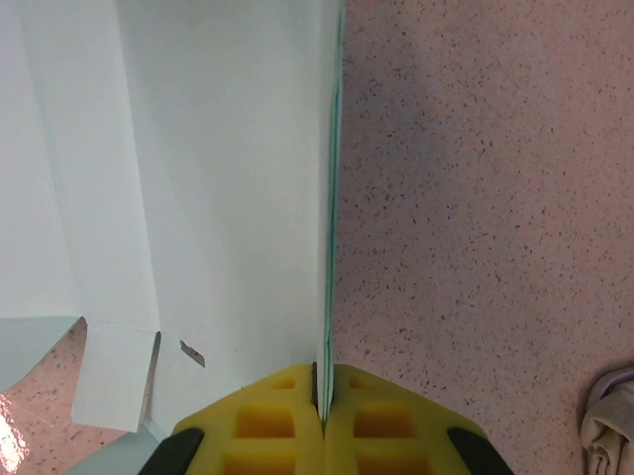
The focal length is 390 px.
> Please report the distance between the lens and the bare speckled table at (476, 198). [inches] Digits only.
12.1
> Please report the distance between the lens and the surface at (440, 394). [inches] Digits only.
11.7
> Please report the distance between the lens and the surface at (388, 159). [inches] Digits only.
11.0
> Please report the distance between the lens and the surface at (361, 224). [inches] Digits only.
10.8
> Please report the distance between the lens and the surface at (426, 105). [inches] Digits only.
11.4
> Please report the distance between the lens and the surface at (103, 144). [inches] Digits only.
6.0
